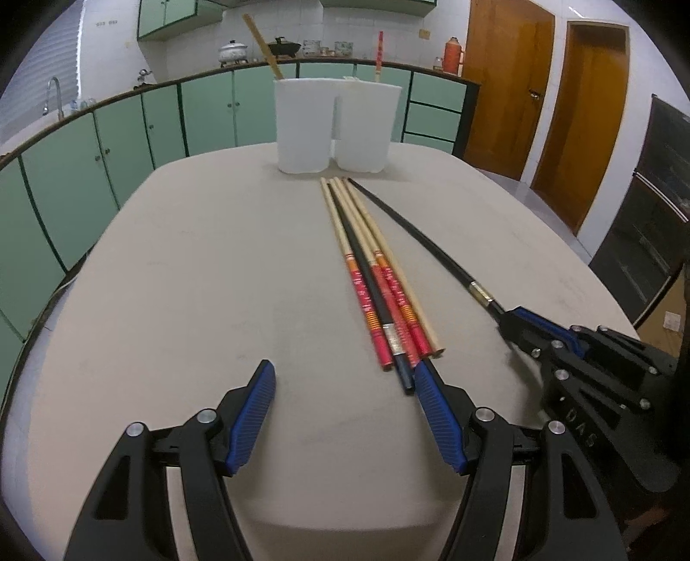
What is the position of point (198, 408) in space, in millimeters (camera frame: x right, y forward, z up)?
(-73, 108, -57)

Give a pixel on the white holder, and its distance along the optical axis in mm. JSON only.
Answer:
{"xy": [335, 125], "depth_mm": 272}

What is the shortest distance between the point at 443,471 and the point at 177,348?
155 millimetres

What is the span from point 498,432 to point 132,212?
384 mm

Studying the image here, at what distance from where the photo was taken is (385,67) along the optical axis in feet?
3.903

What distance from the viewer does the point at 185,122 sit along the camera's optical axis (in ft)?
4.718

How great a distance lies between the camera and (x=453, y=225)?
9.61 inches

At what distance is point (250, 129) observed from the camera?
153.9cm

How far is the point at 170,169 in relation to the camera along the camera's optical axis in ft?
1.072

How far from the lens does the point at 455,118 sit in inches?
54.75

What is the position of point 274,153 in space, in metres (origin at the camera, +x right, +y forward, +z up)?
(-0.109, 0.358, 0.216)

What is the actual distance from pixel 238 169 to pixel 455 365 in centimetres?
34.2

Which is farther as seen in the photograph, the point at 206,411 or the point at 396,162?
the point at 396,162

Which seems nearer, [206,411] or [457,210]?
[206,411]

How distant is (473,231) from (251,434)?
255 millimetres

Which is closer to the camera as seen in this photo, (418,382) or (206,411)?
(206,411)

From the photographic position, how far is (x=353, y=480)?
9.3 centimetres

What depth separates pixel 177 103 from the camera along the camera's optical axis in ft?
4.196
